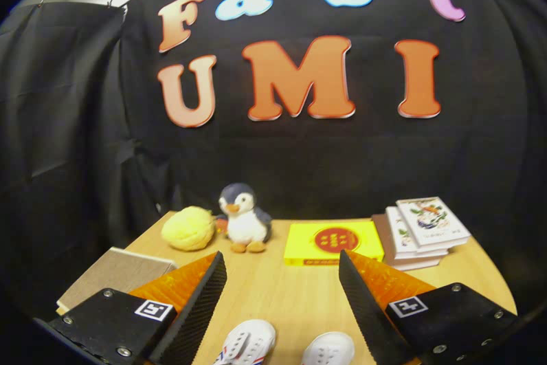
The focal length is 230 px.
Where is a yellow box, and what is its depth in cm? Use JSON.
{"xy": [333, 242], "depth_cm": 55.2}
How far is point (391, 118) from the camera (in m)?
0.670
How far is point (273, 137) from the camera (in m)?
0.796
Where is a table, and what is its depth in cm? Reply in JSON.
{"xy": [288, 297], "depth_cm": 41.7}
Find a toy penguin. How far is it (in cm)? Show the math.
Pixel: (245, 217)
Opposite edges: (227, 222), (267, 213)
Span in pixels = sqrt((267 - 227)**2 + (222 - 213)**2) = 41 px
Real span ~ 12.0 cm
Distance = focal length * real span / span in pixels = 230 * 12.0 / 41 = 67.3 cm
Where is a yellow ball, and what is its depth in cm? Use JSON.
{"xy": [187, 227], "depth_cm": 58.8}
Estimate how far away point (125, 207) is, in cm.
94.4
